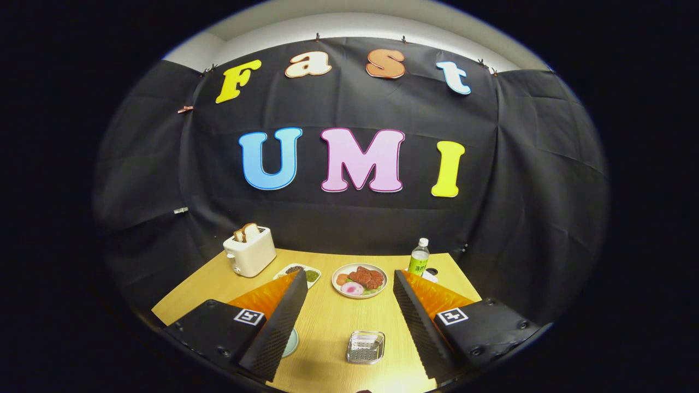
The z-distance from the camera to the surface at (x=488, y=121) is 63.2 centimeters.
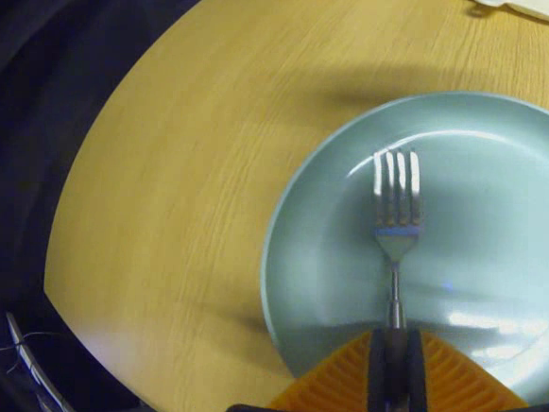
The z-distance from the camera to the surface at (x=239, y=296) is 18.5 centimeters.
